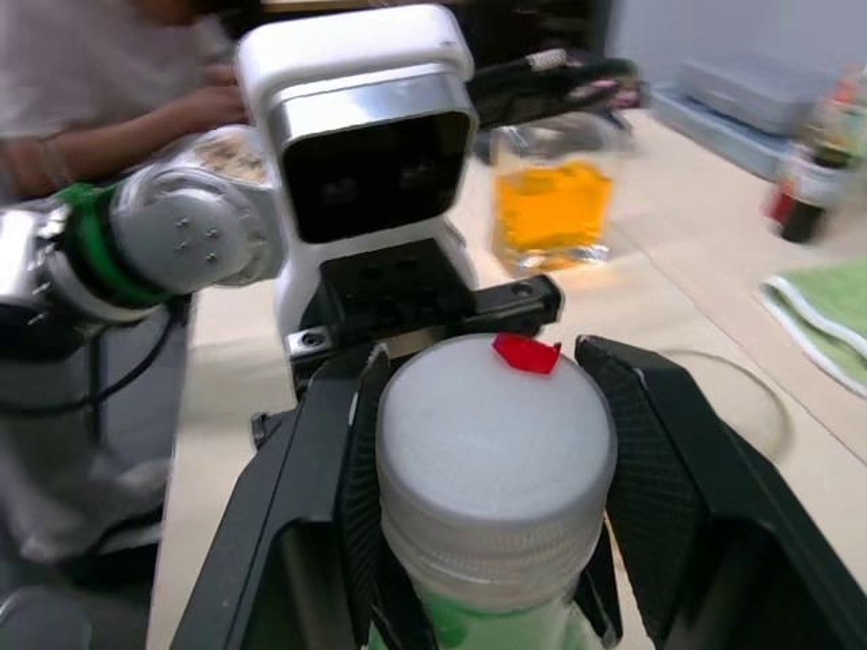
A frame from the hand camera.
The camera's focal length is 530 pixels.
By the rule that equal-sized things look smaller with distance, which of two equal-sized objects at these positions would seem smallest, the white cap at 495,452 or the bottle at 556,163?
the bottle
To protect a centred gripper from the soft green terry cloth at 820,304, on which side should a bumper pad go, right or left?
right
By the rule that equal-sized things look smaller with distance, which of two equal-sized objects at these positions would seem smallest, the bottle at 556,163 or the white cap at 495,452?
the bottle
If this image were displayed normally, would the soft green terry cloth at 820,304 show up on the right or left half?
right
